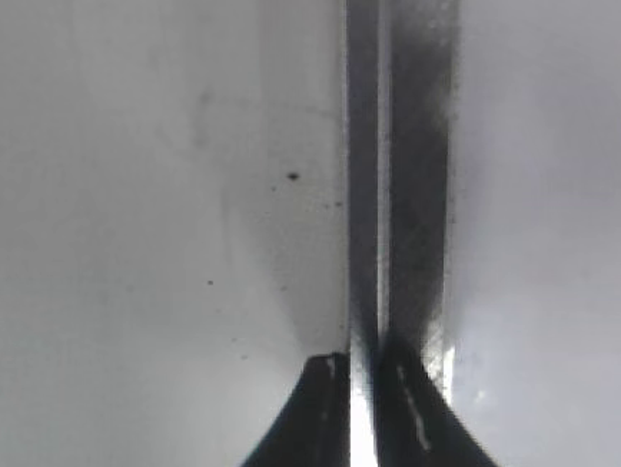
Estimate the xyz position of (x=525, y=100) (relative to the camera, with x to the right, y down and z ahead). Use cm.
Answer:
(3.2, -2.0, 10.3)

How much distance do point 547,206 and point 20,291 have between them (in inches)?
3.37

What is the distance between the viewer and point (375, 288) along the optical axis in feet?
0.376

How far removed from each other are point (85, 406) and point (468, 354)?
6.6 cm

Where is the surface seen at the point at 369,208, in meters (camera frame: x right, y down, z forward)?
(0.009, -0.004, 0.110)

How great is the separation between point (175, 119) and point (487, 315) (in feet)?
0.194

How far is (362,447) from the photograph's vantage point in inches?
4.84

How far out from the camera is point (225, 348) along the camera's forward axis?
12.0cm

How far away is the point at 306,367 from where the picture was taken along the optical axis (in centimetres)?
11.1

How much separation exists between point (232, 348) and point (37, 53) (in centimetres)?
5.5

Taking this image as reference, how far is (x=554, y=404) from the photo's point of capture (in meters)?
0.121

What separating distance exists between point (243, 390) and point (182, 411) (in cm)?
1.2

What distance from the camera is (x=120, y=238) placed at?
0.114 m

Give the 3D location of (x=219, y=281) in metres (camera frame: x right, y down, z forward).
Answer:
(-0.015, 0.008, 0.116)

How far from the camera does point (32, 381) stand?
12.2 centimetres

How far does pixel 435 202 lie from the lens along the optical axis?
10.9 centimetres

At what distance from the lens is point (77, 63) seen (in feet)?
0.342
